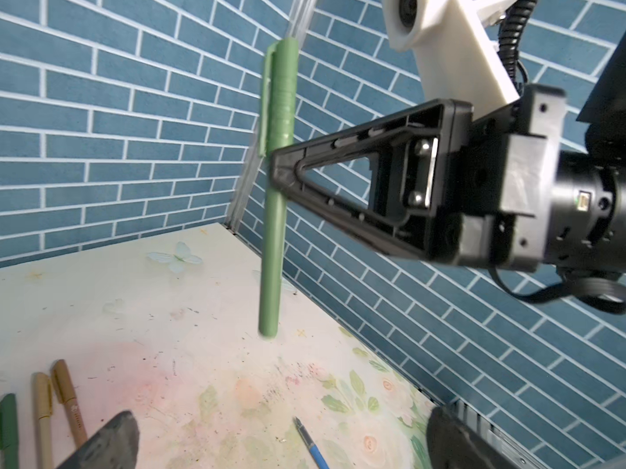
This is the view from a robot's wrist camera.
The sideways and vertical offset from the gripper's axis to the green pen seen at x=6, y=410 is 12.1in to the left and 8.3in down.
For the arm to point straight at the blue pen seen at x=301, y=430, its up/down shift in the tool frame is 13.9in down.
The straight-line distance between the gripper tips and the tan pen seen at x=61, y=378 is 16.1in.
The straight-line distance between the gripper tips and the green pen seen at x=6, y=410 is 16.0in.
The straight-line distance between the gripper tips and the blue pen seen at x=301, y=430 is 16.8in.
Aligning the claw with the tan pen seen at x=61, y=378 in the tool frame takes 10.9in to the left and 8.5in down.
